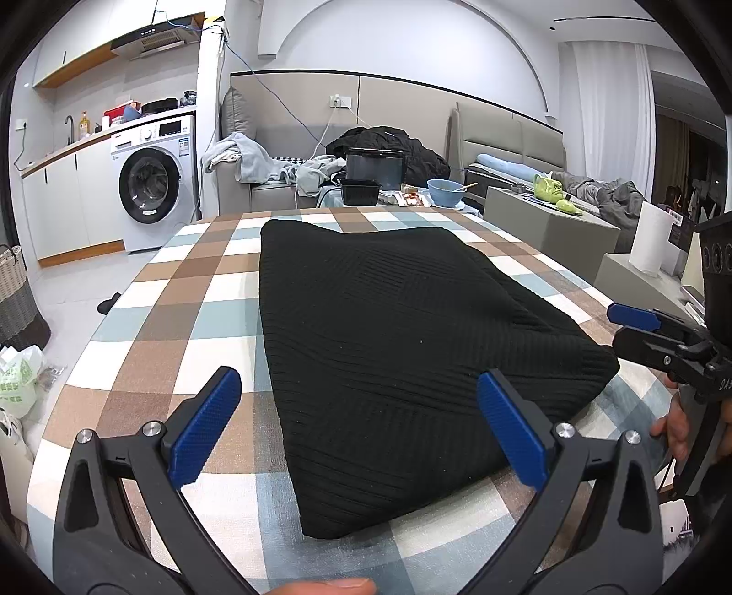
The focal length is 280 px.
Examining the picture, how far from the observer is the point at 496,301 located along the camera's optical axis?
0.25m

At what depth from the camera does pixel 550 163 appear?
10.969ft

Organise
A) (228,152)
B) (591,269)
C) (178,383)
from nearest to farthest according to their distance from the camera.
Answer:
1. (178,383)
2. (591,269)
3. (228,152)

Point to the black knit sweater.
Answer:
[393, 348]

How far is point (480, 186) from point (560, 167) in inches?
100.80

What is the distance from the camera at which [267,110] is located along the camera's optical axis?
7.146 feet

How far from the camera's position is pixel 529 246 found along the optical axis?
18.51 inches

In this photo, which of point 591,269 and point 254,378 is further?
point 591,269

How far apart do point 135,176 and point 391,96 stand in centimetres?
263.1

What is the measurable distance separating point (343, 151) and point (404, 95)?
175.5 centimetres

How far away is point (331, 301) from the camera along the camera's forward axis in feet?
0.84

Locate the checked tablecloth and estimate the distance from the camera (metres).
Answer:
(183, 320), 0.263 metres

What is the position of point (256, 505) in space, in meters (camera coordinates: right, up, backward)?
(-0.056, -0.122, -0.118)

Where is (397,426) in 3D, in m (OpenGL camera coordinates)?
(0.025, -0.079, -0.149)

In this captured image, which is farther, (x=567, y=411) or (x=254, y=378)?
(x=254, y=378)

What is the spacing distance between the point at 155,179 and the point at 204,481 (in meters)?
2.10

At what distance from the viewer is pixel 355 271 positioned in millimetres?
302

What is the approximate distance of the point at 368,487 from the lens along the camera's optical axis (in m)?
0.11

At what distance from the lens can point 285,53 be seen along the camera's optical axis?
199.7 cm
